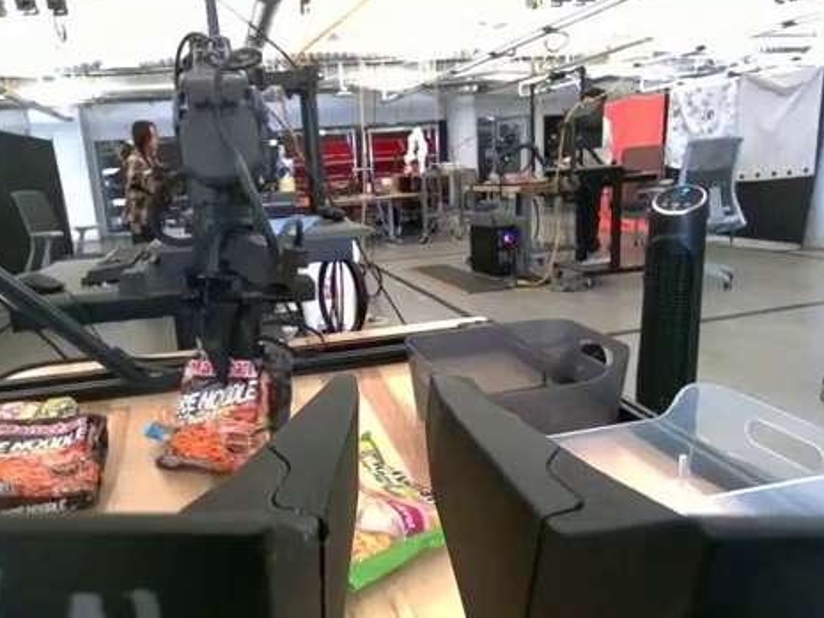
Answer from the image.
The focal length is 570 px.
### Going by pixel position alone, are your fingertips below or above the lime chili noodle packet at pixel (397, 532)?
The fingertips appear above the lime chili noodle packet at pixel (397, 532) in the frame.

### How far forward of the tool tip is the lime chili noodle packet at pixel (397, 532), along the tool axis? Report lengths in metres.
0.226 metres along the approach axis.

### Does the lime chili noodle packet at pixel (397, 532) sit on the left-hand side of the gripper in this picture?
no

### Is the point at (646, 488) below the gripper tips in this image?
Yes.

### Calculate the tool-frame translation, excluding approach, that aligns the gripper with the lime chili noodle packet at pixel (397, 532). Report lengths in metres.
Move the gripper 0.028 metres right and 0.238 metres down.

